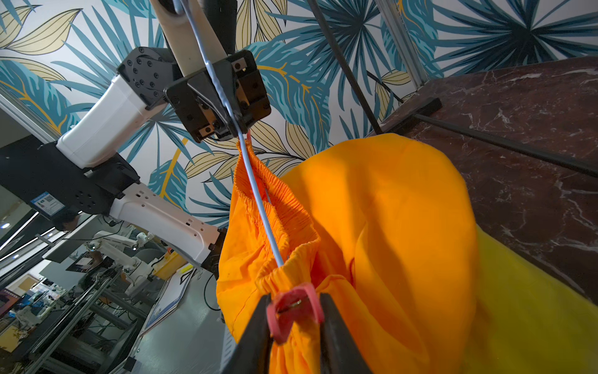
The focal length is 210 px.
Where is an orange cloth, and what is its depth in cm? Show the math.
Pixel: (370, 214)
Opposite edges: (229, 226), (476, 269)
Size in the image = √((476 − 229)² + (269 − 226)²) = 251 px
Real size ≈ 25.1 cm
Depth = focal length × real size / size in the image = 210 × 25.1 / 251 = 21.0 cm
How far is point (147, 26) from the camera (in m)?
0.573
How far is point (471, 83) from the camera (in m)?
0.518
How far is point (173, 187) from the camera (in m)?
0.724
